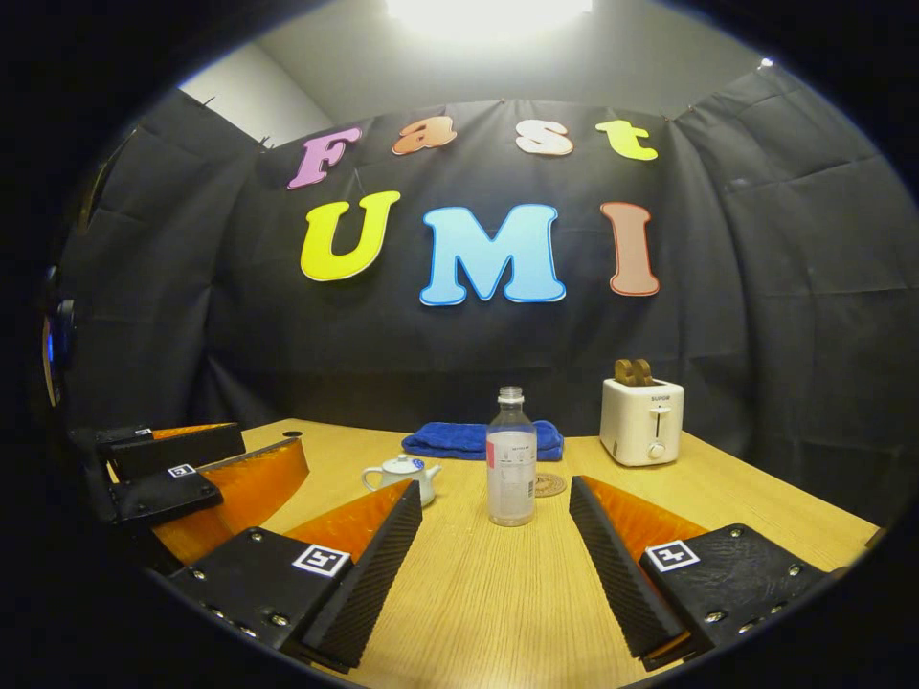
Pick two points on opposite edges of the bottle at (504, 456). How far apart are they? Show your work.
Physical size: about 5.5 cm
Opposite edges: (486, 456), (536, 456)
Size in the image = 536 - 486 = 50 px
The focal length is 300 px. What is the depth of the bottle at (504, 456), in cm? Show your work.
Distance from the camera = focal length * physical size / size in the image = 300 * 5.5 / 50 = 33.0 cm
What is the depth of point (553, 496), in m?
0.395
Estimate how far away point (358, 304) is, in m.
0.736
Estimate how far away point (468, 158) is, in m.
0.760
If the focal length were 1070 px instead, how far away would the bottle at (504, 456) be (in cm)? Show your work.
Distance from the camera = focal length * physical size / size in the image = 1070 * 5.5 / 50 = 117.7 cm
